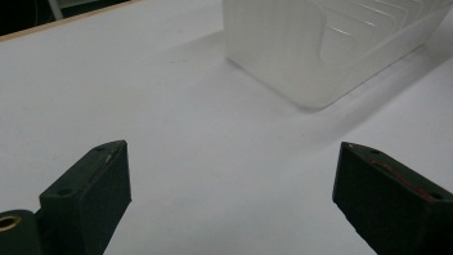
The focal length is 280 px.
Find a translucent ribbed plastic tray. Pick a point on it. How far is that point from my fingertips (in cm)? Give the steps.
Where the fingertips would meet: at (228, 160), depth ≈ 11.4 cm
Translucent ribbed plastic tray: at (315, 36), depth ≈ 19.6 cm
Forward = object depth − fingertip depth = 19.6 − 11.4 = 8.2 cm
Right of the fingertips ≈ 6.9 cm
Down from the fingertips ≈ -8.2 cm
Distance = √(forward² + right² + down²) = √(8.2² + 6.9² + (-8.2)²) = 13.5 cm
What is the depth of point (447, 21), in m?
0.36
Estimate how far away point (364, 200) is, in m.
0.08
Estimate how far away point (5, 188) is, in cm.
20.2
